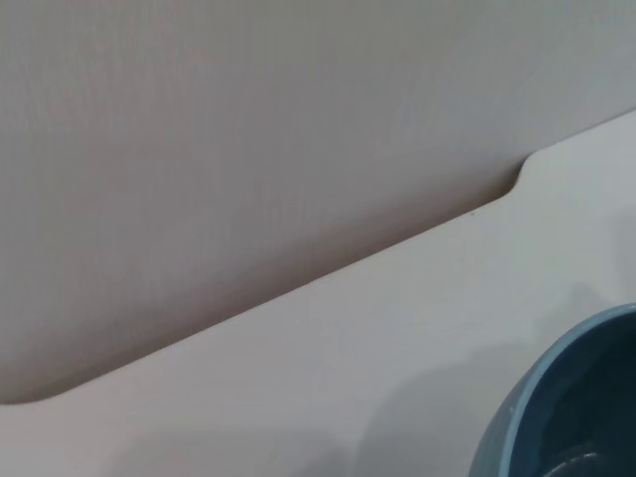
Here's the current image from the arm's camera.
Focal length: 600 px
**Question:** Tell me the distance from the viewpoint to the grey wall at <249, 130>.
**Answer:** about 27.1 cm

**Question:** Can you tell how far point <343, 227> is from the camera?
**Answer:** about 36.3 cm

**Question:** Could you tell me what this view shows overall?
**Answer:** A smooth, pale surface runs diagonally across the view, with a notched edge along a greyish upright panel or wall. A rounded, hollow container pokes in at the lower right corner. Soft shadows fall across the pale surface.

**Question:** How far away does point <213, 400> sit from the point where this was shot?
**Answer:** about 29.2 cm

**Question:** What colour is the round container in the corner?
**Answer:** It is a muted blue.

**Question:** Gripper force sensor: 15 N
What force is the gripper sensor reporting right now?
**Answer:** 15 N

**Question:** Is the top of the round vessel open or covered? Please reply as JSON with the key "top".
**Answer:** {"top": "open"}

